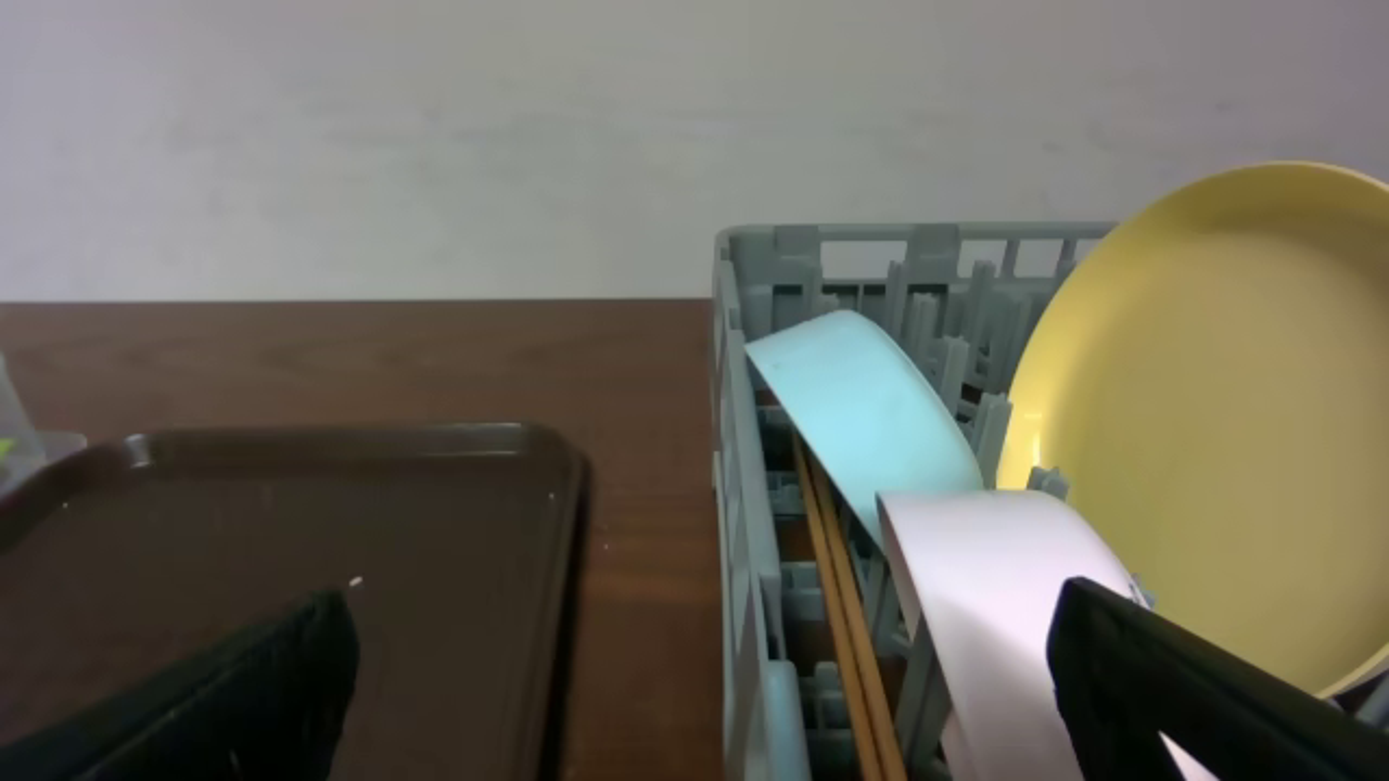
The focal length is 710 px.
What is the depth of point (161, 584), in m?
0.326
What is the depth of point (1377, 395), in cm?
19.9
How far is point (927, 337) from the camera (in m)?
0.483
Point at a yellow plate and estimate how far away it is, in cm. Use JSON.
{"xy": [1216, 413], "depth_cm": 24.6}
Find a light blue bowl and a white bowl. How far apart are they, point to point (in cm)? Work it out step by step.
Light blue bowl: pixel (871, 391), depth ≈ 25.2 cm
White bowl: pixel (988, 586), depth ≈ 16.0 cm
Offset in the image plane ≈ 4.4 cm
Depth offset = 25.2 − 16.0 = 9.2 cm
Distance = √(offset in the image plane² + depth offset²) = √(4.4² + 9.2²) = 10.2 cm
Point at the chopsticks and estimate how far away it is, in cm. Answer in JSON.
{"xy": [836, 597], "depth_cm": 29.4}
